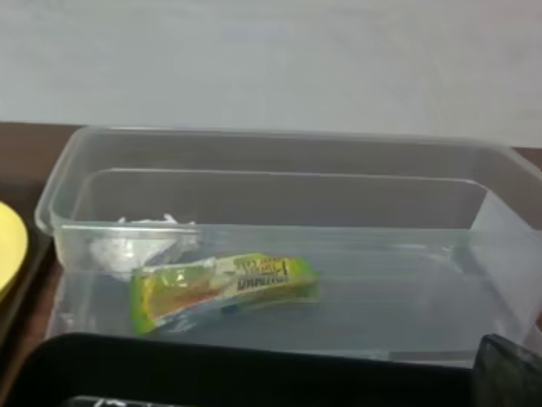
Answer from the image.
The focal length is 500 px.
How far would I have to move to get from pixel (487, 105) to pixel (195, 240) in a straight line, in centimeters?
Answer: Taking depth into account, pixel (487, 105) and pixel (195, 240) are 48.6cm apart.
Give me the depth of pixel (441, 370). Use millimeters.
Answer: The camera is separated from pixel (441, 370) by 269mm.
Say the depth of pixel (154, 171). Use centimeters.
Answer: The camera is separated from pixel (154, 171) by 35.7cm.
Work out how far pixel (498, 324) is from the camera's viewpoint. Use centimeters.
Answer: Pixel (498, 324) sits 35.0cm from the camera.
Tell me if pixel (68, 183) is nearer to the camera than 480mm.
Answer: Yes.
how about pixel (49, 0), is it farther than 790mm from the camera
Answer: No.
